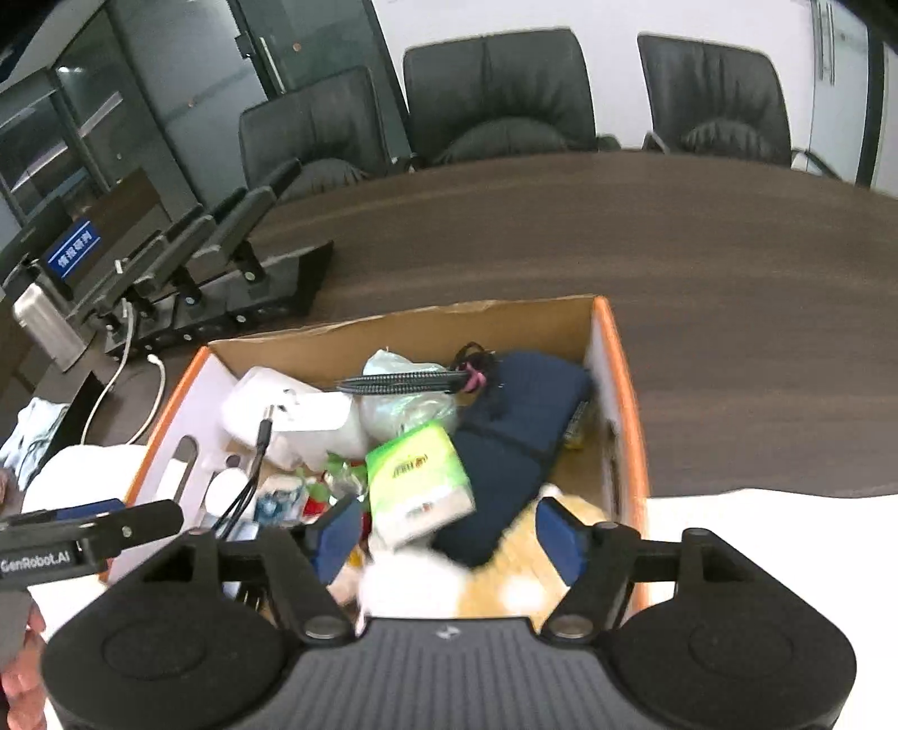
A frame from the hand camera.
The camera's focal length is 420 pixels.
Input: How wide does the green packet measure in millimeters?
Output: It's about 50 mm across.
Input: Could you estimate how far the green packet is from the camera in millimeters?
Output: Roughly 196 mm from the viewpoint.
